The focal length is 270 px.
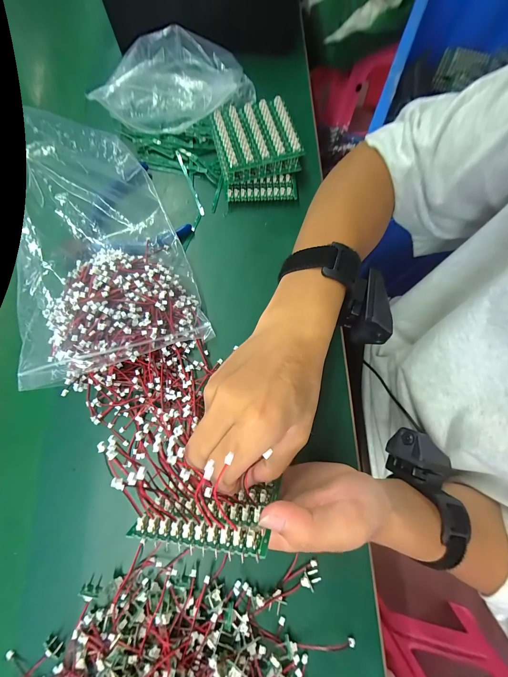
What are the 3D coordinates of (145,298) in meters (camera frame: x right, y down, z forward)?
(-0.100, -0.036, 0.249)

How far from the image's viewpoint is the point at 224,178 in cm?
30.7

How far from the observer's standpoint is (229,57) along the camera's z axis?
0.330 meters

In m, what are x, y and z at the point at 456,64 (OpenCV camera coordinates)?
(0.482, -0.652, 0.648)

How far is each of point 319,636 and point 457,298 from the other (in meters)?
0.344

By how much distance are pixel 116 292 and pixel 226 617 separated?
0.284 meters

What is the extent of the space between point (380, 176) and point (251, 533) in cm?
33.3

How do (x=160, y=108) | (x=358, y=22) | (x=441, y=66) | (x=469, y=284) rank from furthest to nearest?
(x=358, y=22)
(x=441, y=66)
(x=160, y=108)
(x=469, y=284)

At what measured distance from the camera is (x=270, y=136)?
0.307 metres

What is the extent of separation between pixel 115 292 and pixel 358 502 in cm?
24.4

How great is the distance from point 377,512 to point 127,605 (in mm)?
217

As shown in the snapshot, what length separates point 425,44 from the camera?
1.859 ft

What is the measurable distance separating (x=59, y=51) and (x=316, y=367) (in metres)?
0.663

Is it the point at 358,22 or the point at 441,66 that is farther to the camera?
the point at 358,22

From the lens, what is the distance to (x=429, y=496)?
0.227 meters

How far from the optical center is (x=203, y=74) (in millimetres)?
317

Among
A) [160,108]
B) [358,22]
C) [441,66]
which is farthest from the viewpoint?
[358,22]

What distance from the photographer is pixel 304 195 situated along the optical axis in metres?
0.328

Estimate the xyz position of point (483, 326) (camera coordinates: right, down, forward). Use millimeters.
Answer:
(197, -10, 233)

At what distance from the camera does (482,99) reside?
0.197 m

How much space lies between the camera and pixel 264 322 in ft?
0.666

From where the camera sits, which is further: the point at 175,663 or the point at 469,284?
the point at 469,284

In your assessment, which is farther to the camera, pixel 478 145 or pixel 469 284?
pixel 469 284
